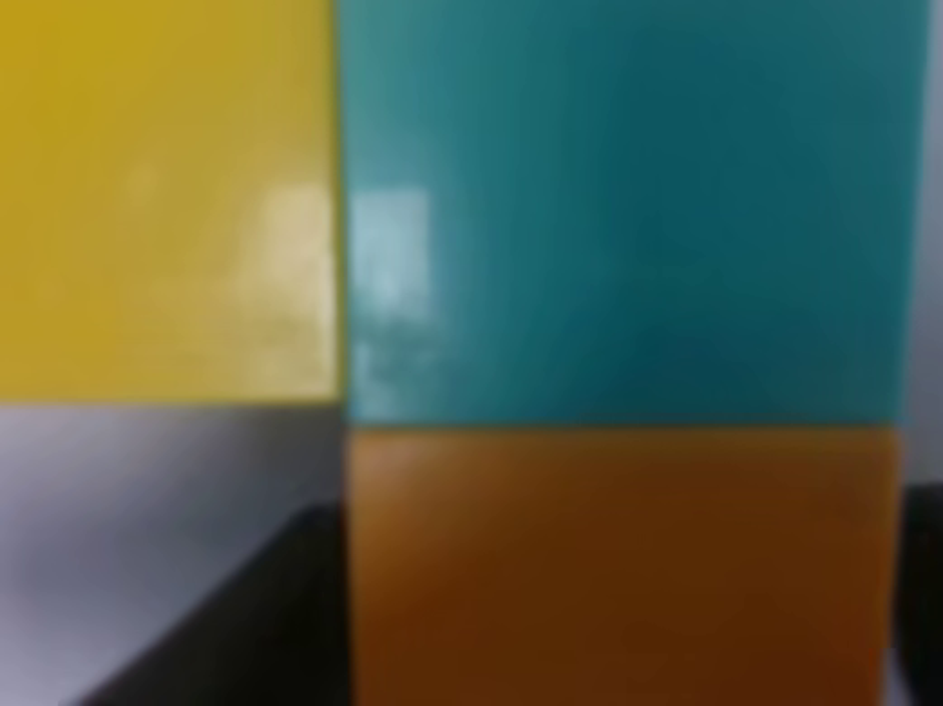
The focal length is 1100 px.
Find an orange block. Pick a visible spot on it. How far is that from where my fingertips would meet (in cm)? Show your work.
Where the fingertips would meet: at (605, 547), depth ≈ 12.0 cm
Orange block: at (625, 562), depth ≈ 9.4 cm
Ahead = object depth − fingertip depth = 9.4 − 12.0 = -2.6 cm
Right of the fingertips ≈ 0.1 cm
Down from the fingertips ≈ -0.5 cm
Distance = √(ahead² + right² + down²) = √((-2.6)² + 0.1² + (-0.5)²) = 2.6 cm
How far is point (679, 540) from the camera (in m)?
0.094
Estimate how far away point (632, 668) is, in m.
0.096
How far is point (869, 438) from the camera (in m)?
0.092
